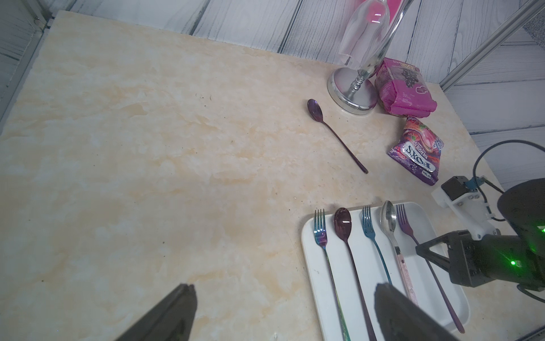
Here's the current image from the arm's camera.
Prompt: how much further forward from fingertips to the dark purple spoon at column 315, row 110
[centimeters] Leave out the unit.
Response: 38.2

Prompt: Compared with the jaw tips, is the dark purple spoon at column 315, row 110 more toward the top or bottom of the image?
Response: top

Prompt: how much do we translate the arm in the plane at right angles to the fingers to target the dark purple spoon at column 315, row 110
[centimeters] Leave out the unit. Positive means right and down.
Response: [8.8, -1.6]

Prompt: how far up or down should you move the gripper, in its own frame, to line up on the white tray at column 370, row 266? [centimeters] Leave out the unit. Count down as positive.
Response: 19.2

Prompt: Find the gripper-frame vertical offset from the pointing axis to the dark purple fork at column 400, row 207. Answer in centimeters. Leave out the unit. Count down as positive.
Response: 14.6

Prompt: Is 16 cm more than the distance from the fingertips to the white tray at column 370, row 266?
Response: no

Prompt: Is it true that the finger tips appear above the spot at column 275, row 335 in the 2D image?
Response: yes

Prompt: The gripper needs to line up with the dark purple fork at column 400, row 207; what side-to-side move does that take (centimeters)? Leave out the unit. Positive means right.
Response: 25.8

